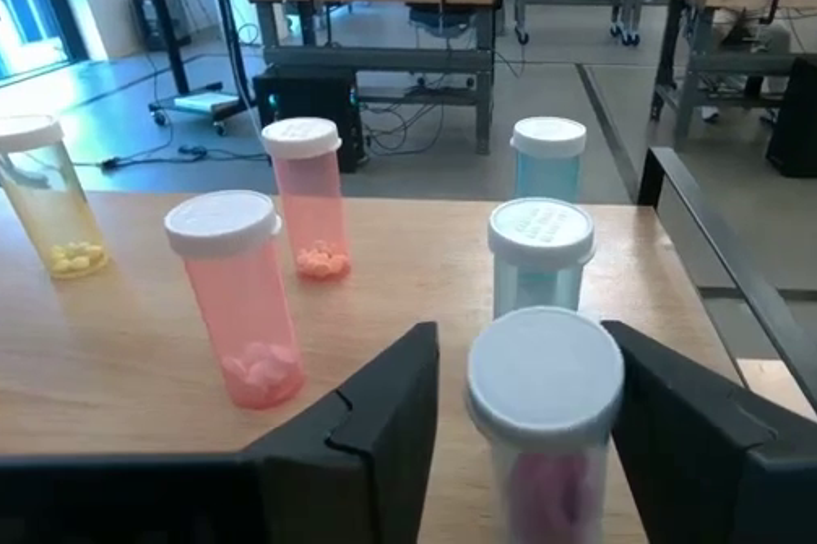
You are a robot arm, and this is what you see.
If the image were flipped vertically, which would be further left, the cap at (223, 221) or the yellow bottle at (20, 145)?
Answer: The yellow bottle.
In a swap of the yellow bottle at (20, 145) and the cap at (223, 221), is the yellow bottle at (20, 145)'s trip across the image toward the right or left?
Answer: Right.
